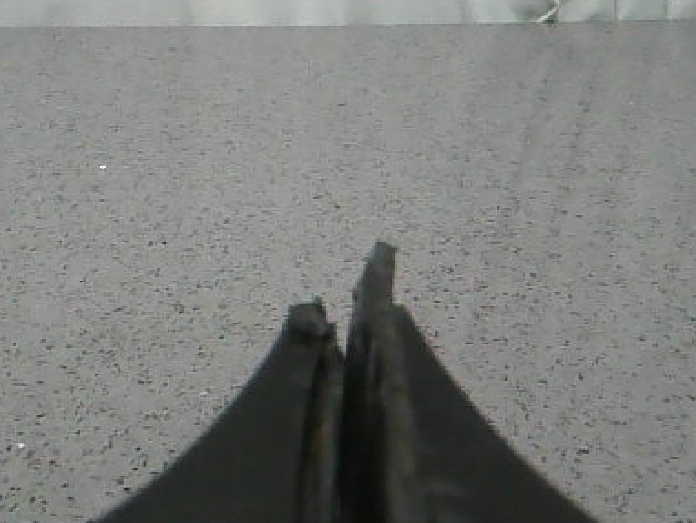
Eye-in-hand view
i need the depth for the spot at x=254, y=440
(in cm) Approximately 8.5 centimetres
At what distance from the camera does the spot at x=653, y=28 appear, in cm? Approximately 81.4 centimetres
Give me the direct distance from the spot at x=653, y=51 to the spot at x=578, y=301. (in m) Approximately 0.398 metres
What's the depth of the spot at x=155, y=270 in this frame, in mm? Approximately 460 millimetres
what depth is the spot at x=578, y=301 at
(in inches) Approximately 17.5 inches
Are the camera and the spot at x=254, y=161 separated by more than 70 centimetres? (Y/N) N
